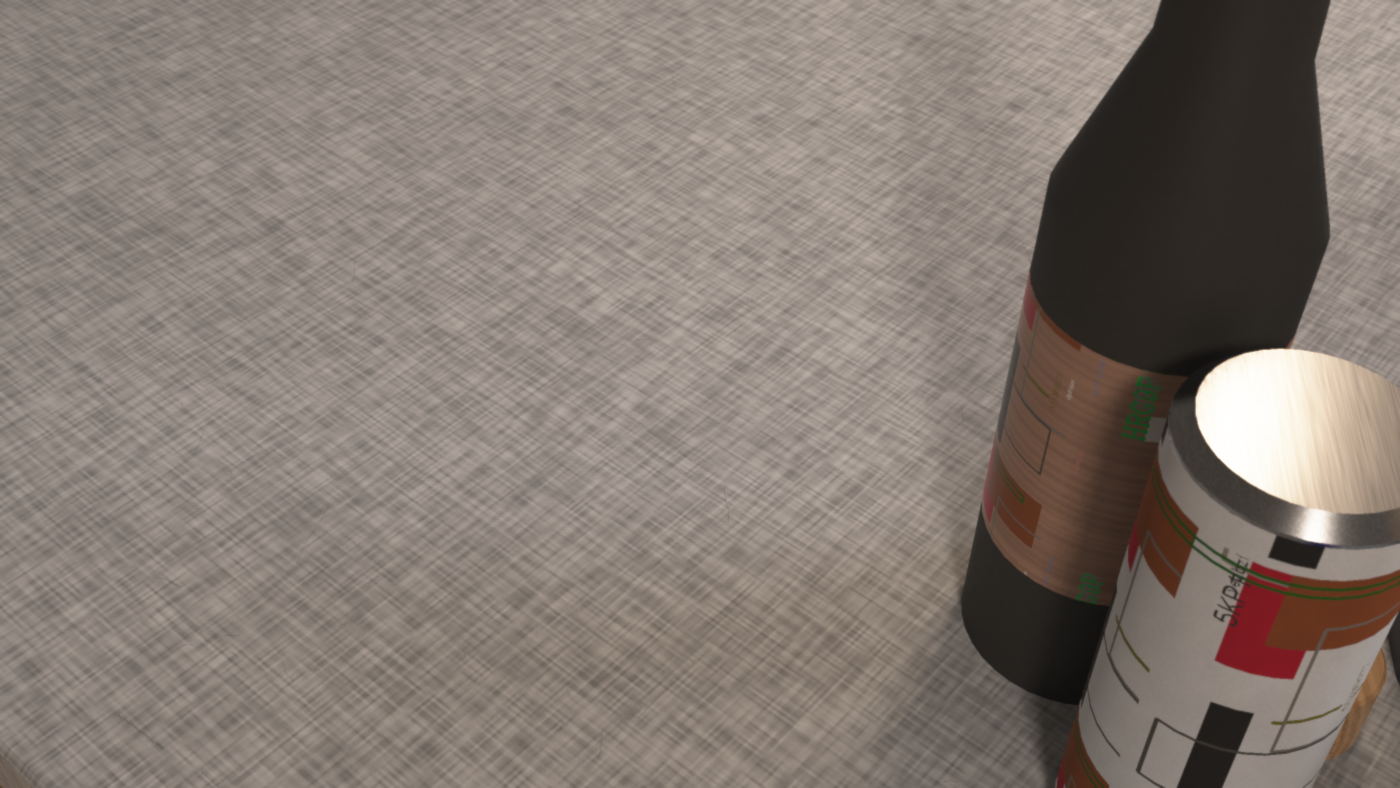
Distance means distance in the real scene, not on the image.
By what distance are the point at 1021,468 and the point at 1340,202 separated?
0.276 m

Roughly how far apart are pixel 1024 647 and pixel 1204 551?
11.7 centimetres

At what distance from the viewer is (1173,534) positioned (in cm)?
30.8

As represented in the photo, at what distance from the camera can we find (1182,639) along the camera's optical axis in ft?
1.037

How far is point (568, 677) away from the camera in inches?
16.54

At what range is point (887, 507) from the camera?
0.469 metres

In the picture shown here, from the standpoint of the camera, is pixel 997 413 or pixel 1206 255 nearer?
pixel 1206 255

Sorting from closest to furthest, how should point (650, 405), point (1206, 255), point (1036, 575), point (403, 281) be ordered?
point (1206, 255) < point (1036, 575) < point (650, 405) < point (403, 281)

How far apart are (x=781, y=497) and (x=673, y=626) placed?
0.191ft

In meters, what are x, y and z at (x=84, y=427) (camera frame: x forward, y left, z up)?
(0.484, 0.186, -0.010)

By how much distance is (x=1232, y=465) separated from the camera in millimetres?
293

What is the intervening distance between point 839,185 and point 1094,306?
259 mm

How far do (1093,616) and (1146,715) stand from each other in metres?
0.060

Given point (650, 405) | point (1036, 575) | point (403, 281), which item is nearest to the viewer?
point (1036, 575)

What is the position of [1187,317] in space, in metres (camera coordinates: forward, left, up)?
(0.330, -0.100, 0.016)

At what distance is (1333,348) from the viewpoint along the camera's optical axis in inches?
20.78

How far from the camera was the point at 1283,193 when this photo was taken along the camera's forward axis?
319mm

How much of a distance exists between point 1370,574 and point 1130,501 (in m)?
0.080

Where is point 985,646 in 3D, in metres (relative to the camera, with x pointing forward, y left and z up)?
(0.425, -0.076, -0.067)

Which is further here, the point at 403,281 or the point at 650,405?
the point at 403,281

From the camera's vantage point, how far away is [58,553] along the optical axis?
0.447 metres

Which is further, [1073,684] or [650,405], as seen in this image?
[650,405]

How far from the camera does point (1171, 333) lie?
1.093ft
